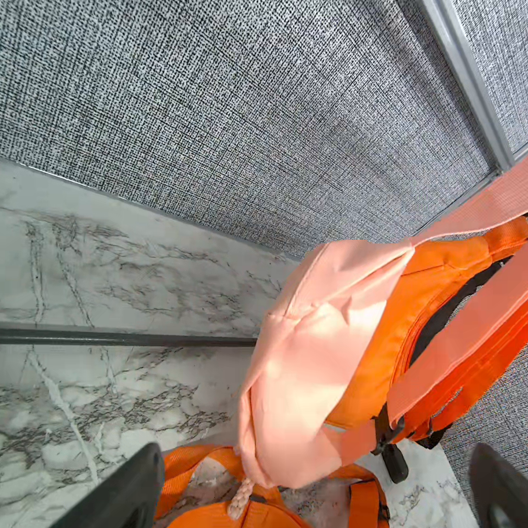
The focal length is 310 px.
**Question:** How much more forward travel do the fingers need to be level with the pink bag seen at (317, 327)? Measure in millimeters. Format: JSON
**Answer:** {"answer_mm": 134}

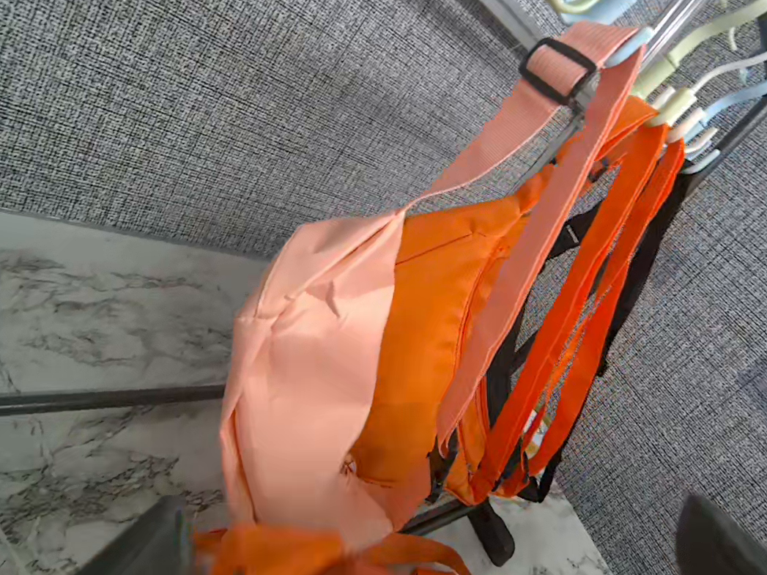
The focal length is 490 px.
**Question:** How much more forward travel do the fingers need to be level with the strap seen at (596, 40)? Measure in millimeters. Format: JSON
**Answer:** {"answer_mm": 253}

